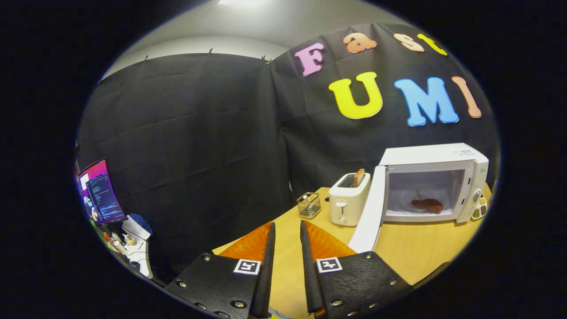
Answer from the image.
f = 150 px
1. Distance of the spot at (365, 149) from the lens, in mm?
It's about 721 mm away.
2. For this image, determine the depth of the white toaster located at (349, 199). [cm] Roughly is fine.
Somewhere near 41 cm.
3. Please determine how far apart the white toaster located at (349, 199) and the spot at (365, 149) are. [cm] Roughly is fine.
Just about 45 cm.
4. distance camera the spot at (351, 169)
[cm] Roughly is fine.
It's about 80 cm away.
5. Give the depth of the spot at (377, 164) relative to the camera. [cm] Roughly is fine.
Estimated at 69 cm.
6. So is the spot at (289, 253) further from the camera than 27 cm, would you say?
yep
